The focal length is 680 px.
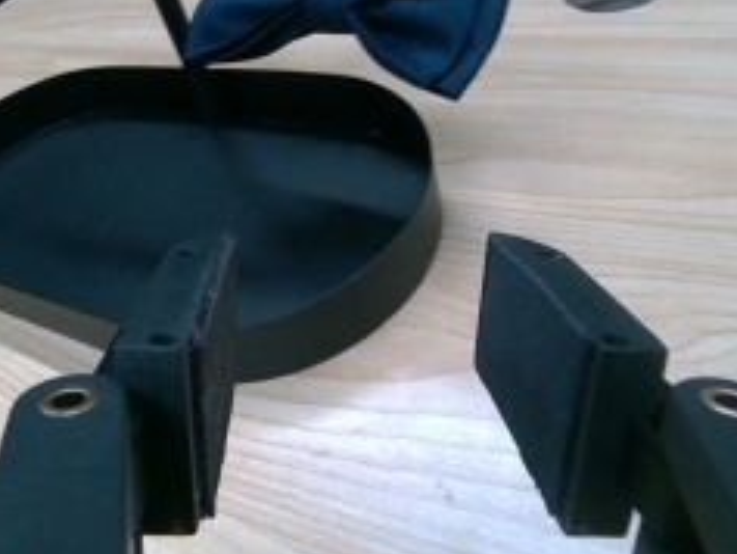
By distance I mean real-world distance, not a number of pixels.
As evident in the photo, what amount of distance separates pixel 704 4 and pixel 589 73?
7.5cm

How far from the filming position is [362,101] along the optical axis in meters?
0.31

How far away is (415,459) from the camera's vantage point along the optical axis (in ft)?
0.68

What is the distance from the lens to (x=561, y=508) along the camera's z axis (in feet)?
0.27

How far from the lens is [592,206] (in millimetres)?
265

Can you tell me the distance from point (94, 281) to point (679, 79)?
0.27m

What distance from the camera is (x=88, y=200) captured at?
33.9cm

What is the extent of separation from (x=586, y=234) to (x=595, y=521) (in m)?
0.19

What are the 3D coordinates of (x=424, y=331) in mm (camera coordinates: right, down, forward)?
(19, 19, 240)

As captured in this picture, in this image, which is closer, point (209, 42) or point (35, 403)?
point (35, 403)

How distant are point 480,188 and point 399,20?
8.3 cm

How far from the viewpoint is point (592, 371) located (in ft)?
0.25

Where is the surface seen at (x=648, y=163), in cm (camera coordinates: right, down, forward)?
(10.9, -4.5, 27.5)

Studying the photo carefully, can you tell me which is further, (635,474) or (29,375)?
(29,375)

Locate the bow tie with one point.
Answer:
(352, 10)

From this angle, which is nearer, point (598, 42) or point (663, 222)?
point (663, 222)

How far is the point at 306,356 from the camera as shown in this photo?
23.3 centimetres

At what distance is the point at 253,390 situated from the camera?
0.779 feet
